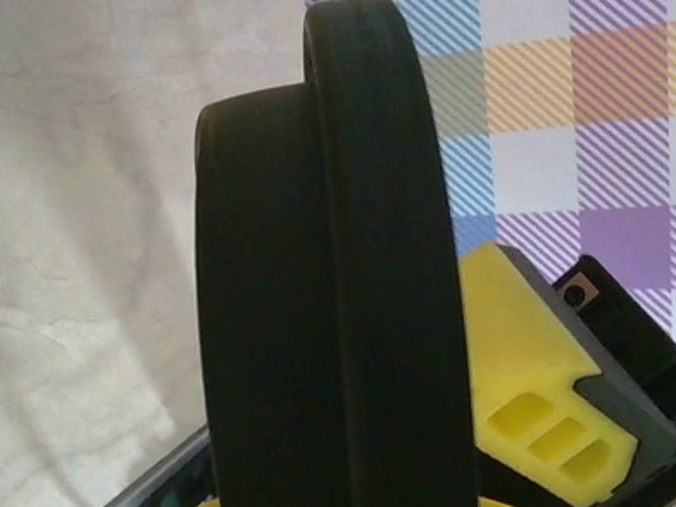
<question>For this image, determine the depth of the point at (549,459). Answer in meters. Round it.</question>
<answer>~0.13 m.</answer>
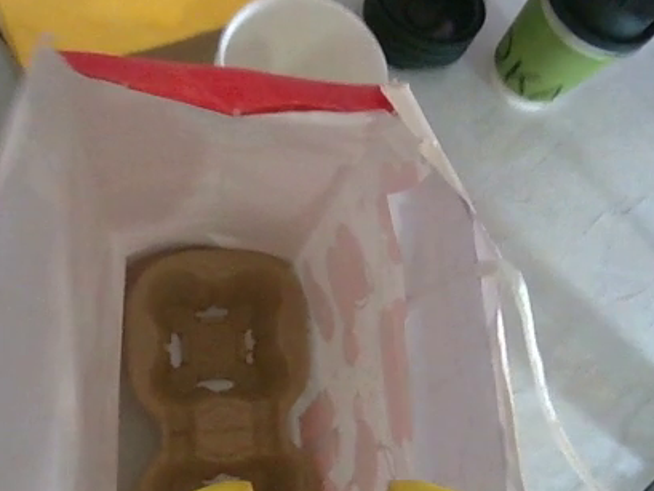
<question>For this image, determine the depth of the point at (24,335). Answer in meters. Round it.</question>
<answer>~0.17 m.</answer>
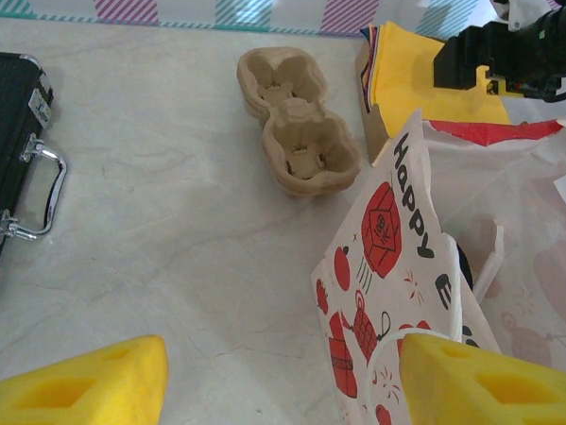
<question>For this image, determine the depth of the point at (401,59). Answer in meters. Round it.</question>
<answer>~0.53 m.</answer>
